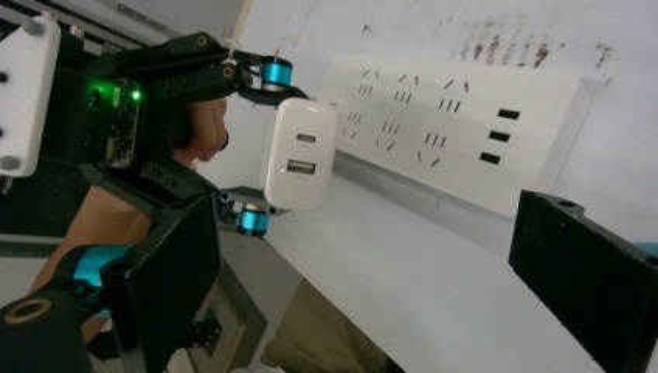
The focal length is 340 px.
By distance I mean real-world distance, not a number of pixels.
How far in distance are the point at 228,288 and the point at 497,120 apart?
1.590 m

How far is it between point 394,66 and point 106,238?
0.270 metres

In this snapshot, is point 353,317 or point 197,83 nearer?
point 197,83

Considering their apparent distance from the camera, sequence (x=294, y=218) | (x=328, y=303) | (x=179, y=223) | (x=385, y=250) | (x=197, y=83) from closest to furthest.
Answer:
(x=179, y=223)
(x=197, y=83)
(x=385, y=250)
(x=294, y=218)
(x=328, y=303)

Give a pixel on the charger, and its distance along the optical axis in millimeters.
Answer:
(300, 156), 142 millimeters

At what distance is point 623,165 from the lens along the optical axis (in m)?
0.179

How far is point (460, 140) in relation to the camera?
0.217 meters

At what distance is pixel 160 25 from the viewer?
66.79 inches

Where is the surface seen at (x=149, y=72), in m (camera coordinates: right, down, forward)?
(-0.099, -0.064, 0.185)

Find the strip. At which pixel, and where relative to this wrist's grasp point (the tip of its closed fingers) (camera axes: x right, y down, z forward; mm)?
(466, 132), offset (79, -43, 102)

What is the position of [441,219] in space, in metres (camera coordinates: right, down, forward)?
(0.083, 0.024, 0.246)

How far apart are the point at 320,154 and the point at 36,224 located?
2460 millimetres

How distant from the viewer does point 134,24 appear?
164.2 centimetres

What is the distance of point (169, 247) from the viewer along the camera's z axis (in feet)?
0.242

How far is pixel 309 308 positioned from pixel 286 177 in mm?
391

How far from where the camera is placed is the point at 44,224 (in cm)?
195.2

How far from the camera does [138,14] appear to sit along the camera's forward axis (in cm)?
163.3

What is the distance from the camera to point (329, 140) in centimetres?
14.4
